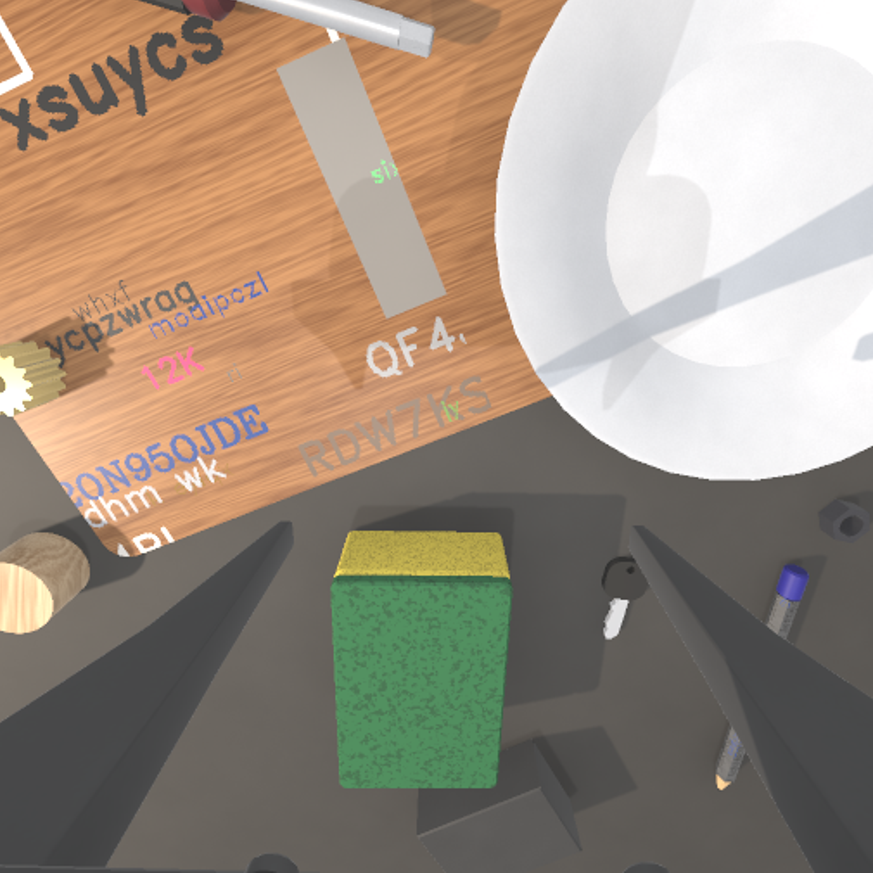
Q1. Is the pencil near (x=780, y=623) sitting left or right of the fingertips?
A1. right

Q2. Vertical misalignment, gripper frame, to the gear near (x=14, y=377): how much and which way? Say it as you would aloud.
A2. up three centimetres

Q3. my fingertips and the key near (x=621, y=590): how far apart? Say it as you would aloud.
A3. thirteen centimetres

